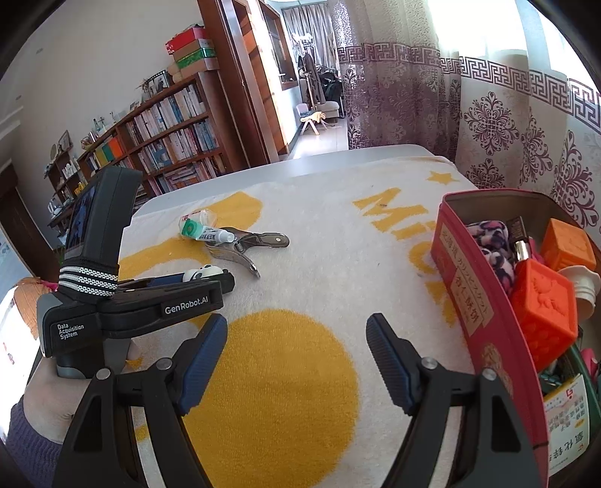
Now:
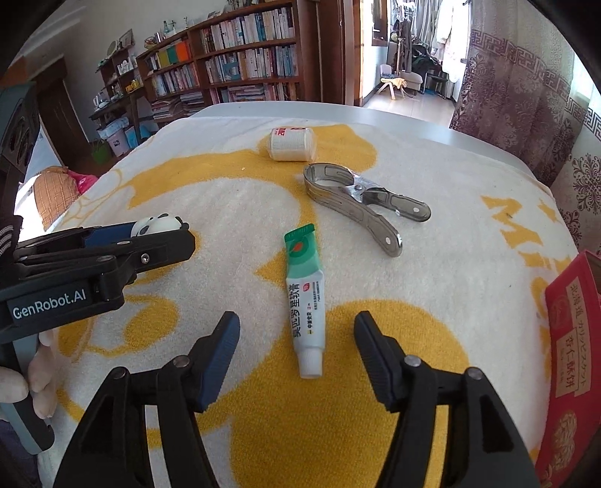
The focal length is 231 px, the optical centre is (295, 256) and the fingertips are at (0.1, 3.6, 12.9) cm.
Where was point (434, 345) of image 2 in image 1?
[296, 332]
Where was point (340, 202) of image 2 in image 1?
[226, 256]
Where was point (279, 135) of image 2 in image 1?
[184, 221]
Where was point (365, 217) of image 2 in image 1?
[240, 259]
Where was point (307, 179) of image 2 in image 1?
[208, 246]
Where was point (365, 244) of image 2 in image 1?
[244, 278]
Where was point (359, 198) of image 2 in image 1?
[240, 247]
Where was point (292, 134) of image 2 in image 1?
[192, 219]
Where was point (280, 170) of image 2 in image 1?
[193, 246]
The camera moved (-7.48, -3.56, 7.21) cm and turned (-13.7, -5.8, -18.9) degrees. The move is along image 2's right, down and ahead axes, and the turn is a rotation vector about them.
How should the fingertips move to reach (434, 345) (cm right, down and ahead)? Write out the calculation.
Same point in image 1: (296, 332)
Lens distortion: too large to triangulate
Depth ≈ 11.0 cm
Right of the camera ≈ 8.1 cm
Down from the camera ≈ 5.2 cm
Offset = (right, down, depth) - fingertips = (8.1, 5.2, 11.0) - (0.1, 3.6, 12.9) = (8.0, 1.6, -1.9) cm
Is that point where the fingertips would close? no
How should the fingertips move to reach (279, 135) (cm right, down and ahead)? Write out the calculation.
Same point in image 1: (184, 221)
Lens distortion: too large to triangulate
Depth ≈ 21.3 cm
Right of the camera ≈ -1.7 cm
Down from the camera ≈ -12.4 cm
Offset = (right, down, depth) - fingertips = (-1.7, -12.4, 21.3) - (0.1, 3.6, 12.9) = (-1.8, -16.0, 8.4) cm
Is that point where the fingertips would close? no
